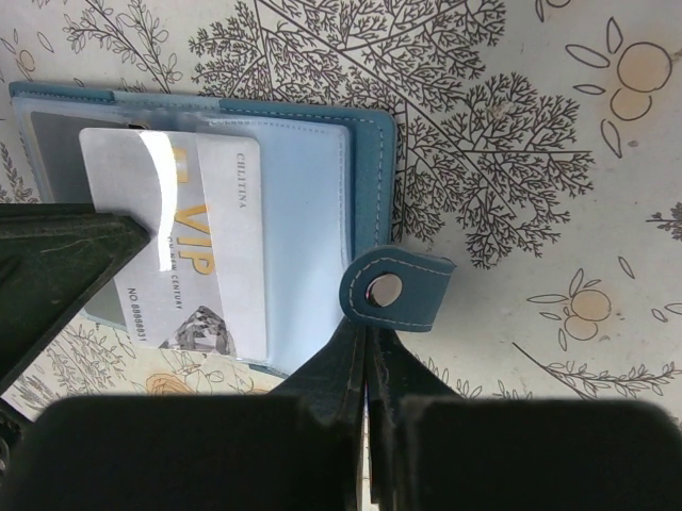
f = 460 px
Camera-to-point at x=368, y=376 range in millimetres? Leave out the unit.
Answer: 92
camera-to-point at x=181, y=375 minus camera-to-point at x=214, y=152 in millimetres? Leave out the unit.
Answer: 72
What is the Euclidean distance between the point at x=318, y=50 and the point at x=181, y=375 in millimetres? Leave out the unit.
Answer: 157
